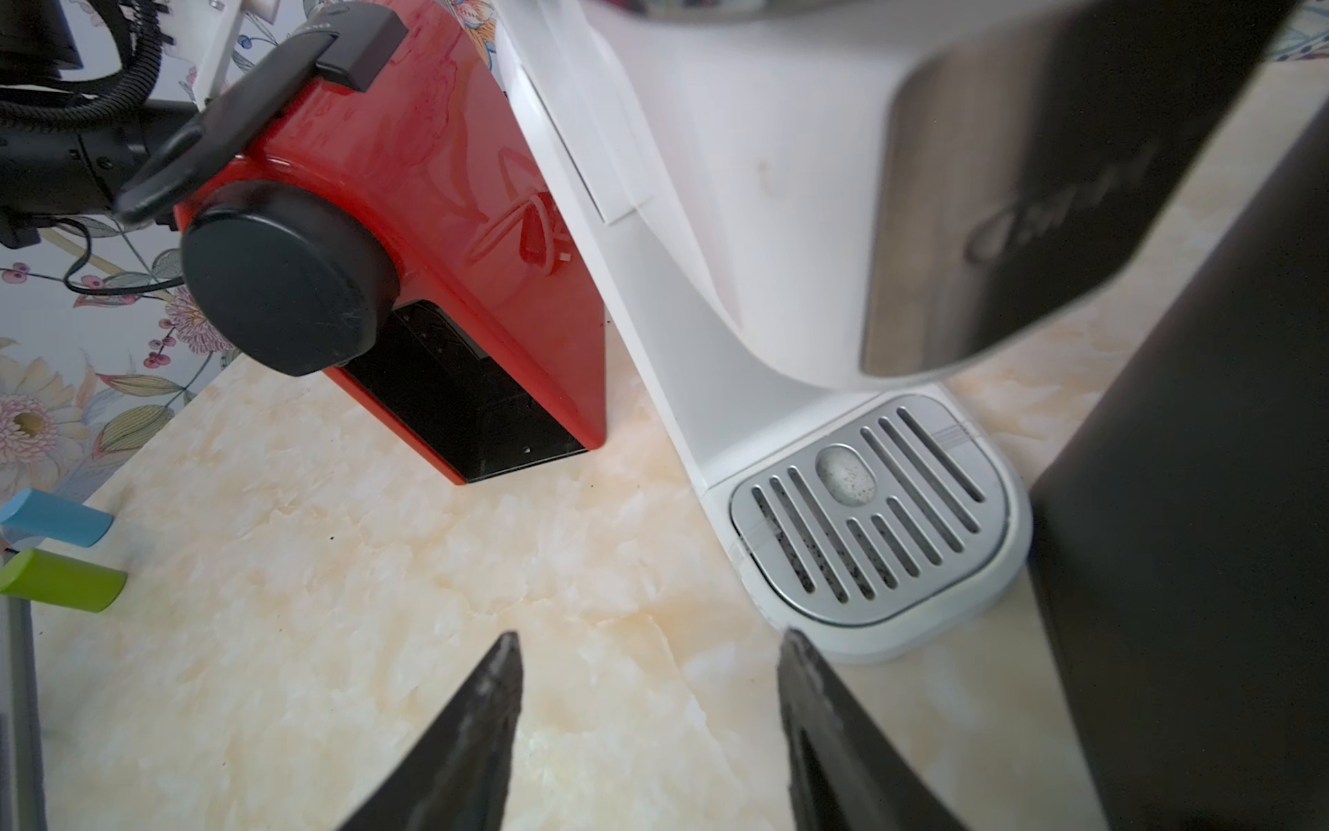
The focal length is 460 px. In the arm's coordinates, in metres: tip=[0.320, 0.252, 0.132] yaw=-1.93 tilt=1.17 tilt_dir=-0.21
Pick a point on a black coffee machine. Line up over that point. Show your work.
Black coffee machine: pixel (1188, 503)
Spot straight below the gripper: (750, 732)
Gap right in the picture: about 0.120 m
Gap up in the picture: about 0.030 m
Picture right, in the arm's axes = (cos(yaw), sin(yaw)) = (cos(-1.93), sin(-1.93)) = (-0.352, -0.936)
Picture up, in the arm's axes = (-sin(yaw), cos(yaw)) = (0.936, -0.352)
Move = gap right * picture right + gap up * picture up = 0.120 * (-0.352, -0.936) + 0.030 * (0.936, -0.352) = (-0.014, -0.123) m
New position = tip + move = (0.320, 0.252) + (-0.014, -0.123) = (0.306, 0.129) m
Length of the move = sqrt((-0.014)^2 + (-0.123)^2) = 0.124 m
Lined up already (within 0.02 m)? 0.124 >= 0.02, so no
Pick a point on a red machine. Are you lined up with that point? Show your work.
Red machine: pixel (444, 181)
Spot straight below the gripper: (750, 732)
Gap right in the picture: about -0.089 m
Gap up in the picture: about 0.181 m
Picture right, in the arm's axes = (cos(yaw), sin(yaw)) = (cos(-1.93), sin(-1.93)) = (-0.352, -0.936)
Picture up, in the arm's axes = (-sin(yaw), cos(yaw)) = (0.936, -0.352)
Move = gap right * picture right + gap up * picture up = -0.089 * (-0.352, -0.936) + 0.181 * (0.936, -0.352) = (0.201, 0.020) m
New position = tip + move = (0.320, 0.252) + (0.201, 0.020) = (0.521, 0.272) m
Length of the move = sqrt(0.201^2 + 0.020^2) = 0.202 m
Lined up (within 0.02 m)? 0.202 >= 0.02, so no
